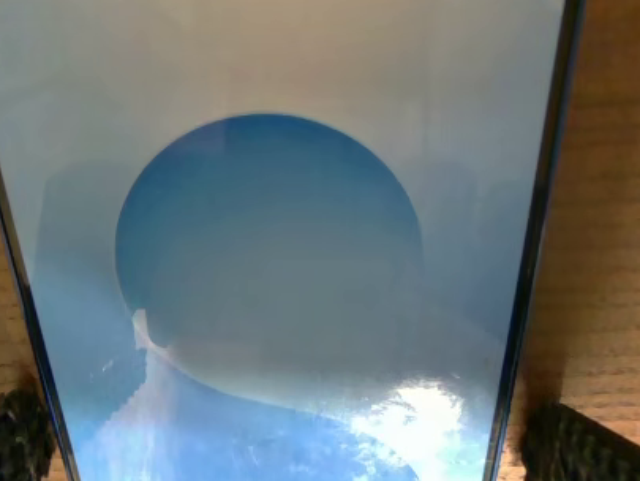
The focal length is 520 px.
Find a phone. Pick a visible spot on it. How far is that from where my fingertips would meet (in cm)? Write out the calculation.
Where the fingertips would meet: pixel (281, 432), depth ~ 9.5 cm
Phone: pixel (267, 130), depth ~ 6.5 cm
Ahead = object depth - fingertip depth = 6.5 - 9.5 = -3.0 cm
Right of the fingertips ~ -0.1 cm
Down from the fingertips ~ -4.9 cm
Total distance = sqrt(ahead**2 + right**2 + down**2) = sqrt((-3.0)**2 + (-0.1)**2 + (-4.9)**2) = 5.7 cm
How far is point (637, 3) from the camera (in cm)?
6.7
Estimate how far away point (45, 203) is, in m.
0.070
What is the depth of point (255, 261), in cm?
7.3
